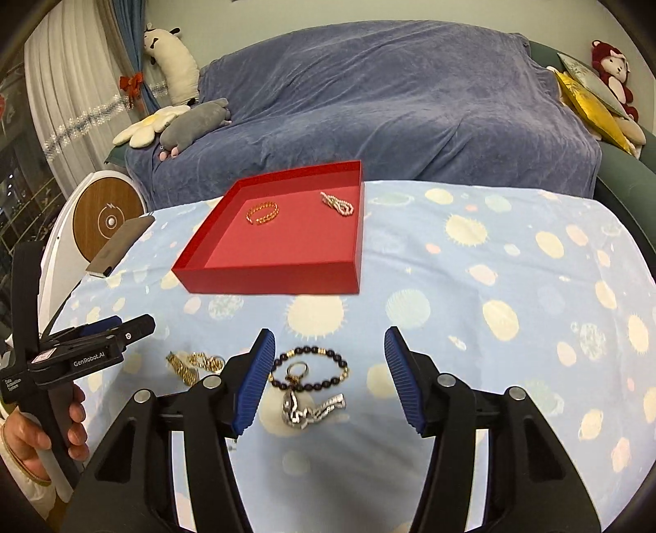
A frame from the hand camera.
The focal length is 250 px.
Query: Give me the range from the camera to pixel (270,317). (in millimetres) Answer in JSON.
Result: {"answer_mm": 267}
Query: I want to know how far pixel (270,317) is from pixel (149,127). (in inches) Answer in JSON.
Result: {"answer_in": 55.8}
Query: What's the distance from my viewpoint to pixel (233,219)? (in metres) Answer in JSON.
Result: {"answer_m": 0.432}
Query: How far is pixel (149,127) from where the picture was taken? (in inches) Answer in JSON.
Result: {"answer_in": 38.1}
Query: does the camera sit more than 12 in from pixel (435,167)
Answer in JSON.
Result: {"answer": true}
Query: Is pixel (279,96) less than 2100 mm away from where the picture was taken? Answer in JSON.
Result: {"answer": true}
